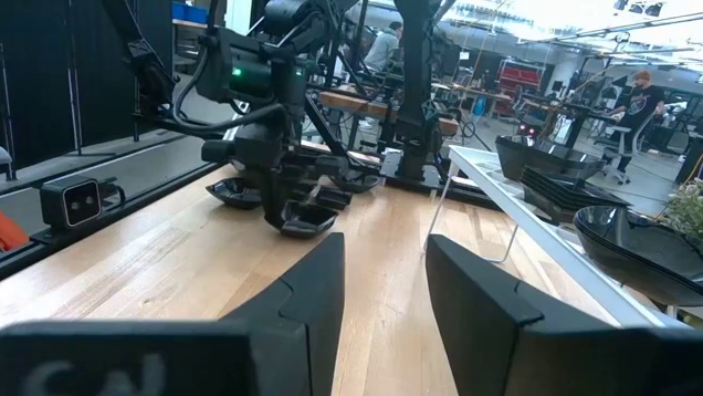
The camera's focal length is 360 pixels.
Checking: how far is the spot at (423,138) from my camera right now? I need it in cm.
70.4
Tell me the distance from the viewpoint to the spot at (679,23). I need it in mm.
3464
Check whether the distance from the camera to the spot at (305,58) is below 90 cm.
Yes
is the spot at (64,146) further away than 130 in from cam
No
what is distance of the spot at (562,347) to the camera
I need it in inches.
1.9
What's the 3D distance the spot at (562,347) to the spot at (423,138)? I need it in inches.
26.8
